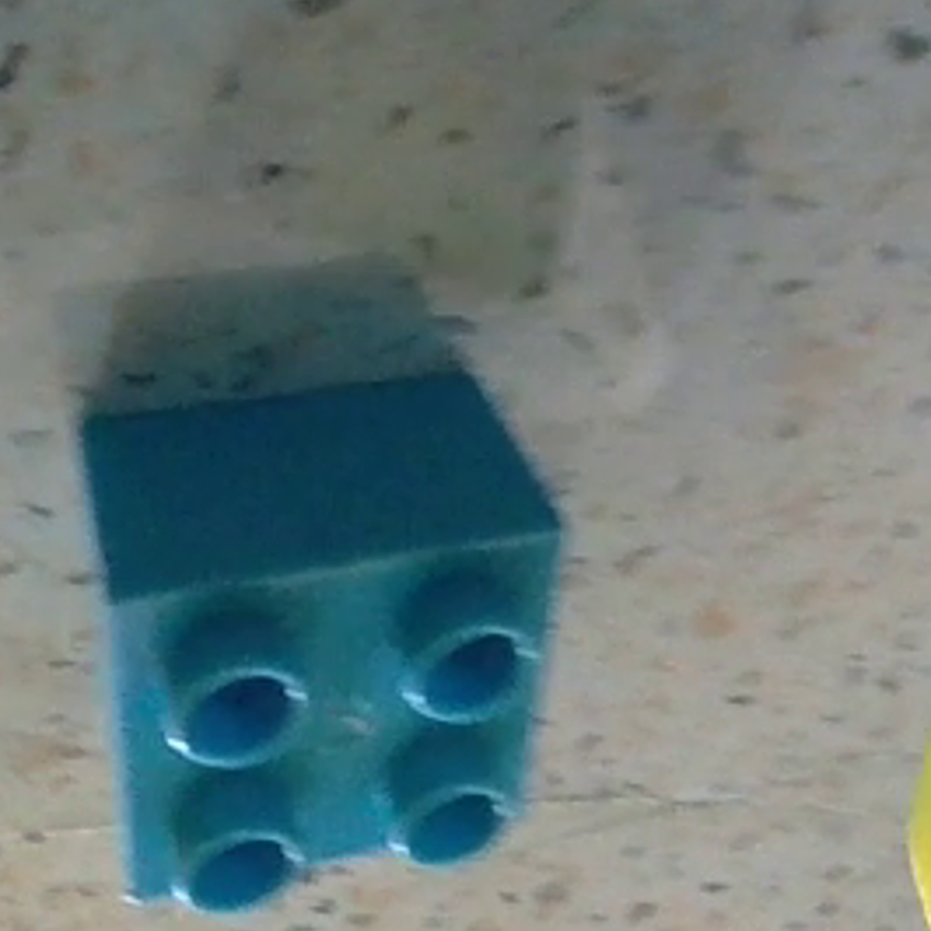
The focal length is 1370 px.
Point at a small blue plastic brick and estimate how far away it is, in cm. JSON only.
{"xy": [330, 558], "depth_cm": 8.8}
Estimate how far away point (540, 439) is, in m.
0.113
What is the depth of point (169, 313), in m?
0.098
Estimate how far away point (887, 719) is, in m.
0.148
